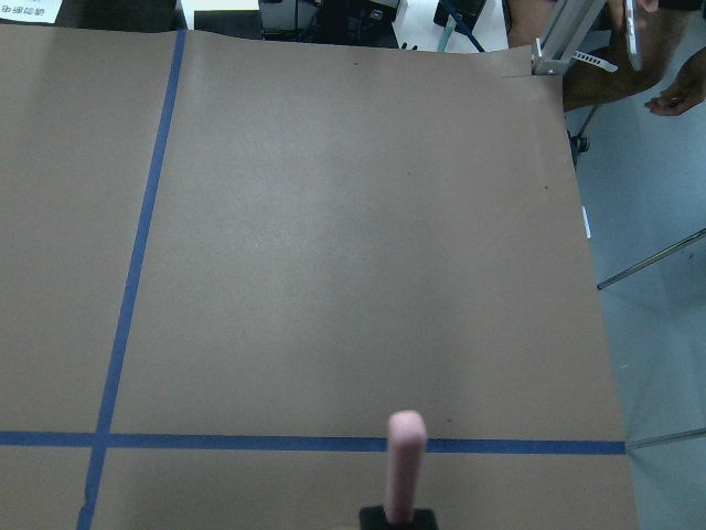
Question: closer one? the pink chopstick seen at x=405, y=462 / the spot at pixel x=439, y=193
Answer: Pretty sure it's the pink chopstick seen at x=405, y=462.

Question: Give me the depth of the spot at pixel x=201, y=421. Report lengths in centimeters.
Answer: Around 38.5 centimeters.

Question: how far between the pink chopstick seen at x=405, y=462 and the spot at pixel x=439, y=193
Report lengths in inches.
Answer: My estimate is 14.5 inches.

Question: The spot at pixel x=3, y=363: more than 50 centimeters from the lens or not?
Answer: No.

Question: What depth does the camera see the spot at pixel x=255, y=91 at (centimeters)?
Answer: Estimated at 51.1 centimeters.

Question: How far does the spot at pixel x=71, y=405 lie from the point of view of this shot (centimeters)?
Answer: Close to 38.2 centimeters.

